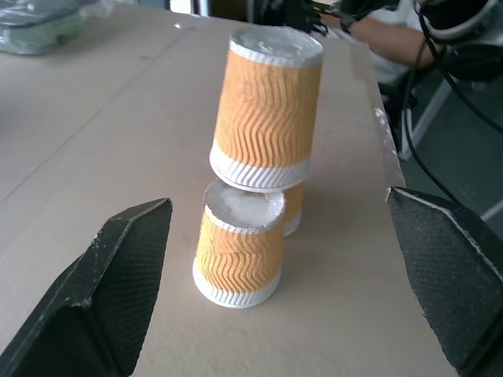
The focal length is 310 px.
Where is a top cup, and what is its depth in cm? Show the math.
Position in the image: (261, 151)
Edges: (255, 191), (277, 27)
Size in the image = sqrt((277 - 255)^2 + (191 - 27)^2) = 165 px
Actual size ≈ 9.9 cm
Distance = focal length * actual size / size in the image = 310 * 9.9 / 165 = 18.6 cm
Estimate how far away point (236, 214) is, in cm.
18.9
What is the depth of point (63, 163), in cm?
31.9
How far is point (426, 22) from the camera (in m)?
0.36
